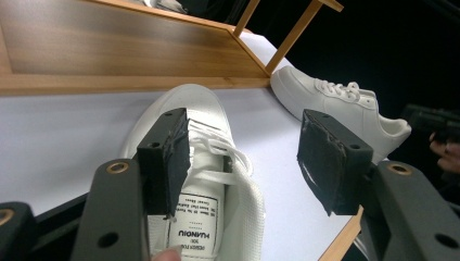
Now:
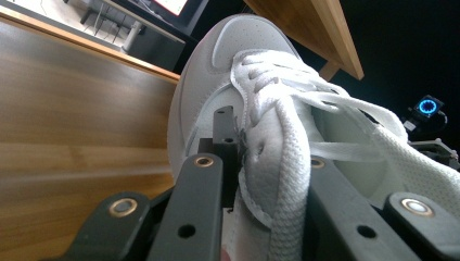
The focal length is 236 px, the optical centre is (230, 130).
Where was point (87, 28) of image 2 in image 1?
out of view
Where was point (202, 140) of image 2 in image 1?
on the gripper
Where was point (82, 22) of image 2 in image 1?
out of view
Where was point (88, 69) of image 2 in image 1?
out of view
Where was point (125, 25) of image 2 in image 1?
out of view
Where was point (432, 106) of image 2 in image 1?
out of view
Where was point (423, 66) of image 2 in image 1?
out of view
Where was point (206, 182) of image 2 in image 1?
on the gripper
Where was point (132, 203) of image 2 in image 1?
on the gripper
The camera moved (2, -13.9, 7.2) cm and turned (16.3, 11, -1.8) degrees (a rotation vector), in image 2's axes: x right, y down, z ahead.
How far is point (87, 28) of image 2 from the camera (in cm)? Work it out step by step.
Match in image 1: out of view, so can't triangulate
Depth by eye ≈ 208.5 cm
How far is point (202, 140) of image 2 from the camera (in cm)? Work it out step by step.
Match in image 1: it moves with the camera, so can't triangulate
Depth by eye ≈ 9.6 cm
